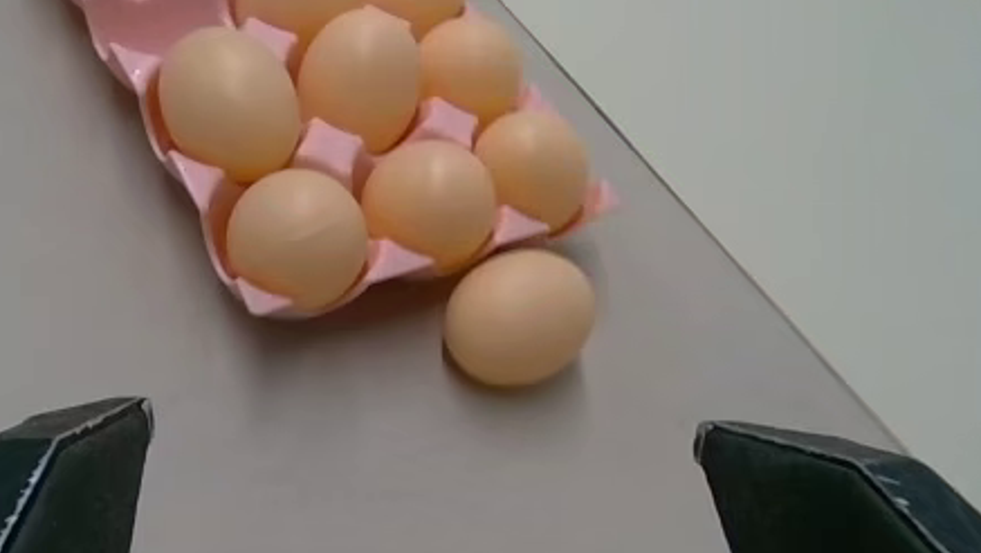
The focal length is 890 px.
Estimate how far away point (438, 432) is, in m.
0.254
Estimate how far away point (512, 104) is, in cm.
30.2
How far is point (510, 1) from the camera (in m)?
0.403
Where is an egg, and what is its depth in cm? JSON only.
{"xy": [521, 311], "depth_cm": 25.3}
